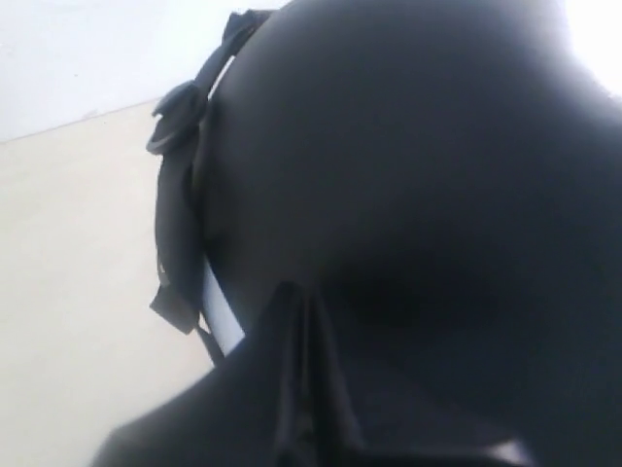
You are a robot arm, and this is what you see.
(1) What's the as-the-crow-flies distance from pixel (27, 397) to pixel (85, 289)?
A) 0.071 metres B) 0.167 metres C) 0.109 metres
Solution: C)
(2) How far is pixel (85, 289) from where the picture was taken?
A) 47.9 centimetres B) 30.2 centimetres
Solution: A)
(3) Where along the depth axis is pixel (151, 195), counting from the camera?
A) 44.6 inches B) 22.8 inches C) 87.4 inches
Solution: B)
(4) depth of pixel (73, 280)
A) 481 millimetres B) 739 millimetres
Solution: A)
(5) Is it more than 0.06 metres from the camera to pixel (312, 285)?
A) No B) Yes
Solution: B)
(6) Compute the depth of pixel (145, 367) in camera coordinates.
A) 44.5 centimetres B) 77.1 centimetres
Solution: A)
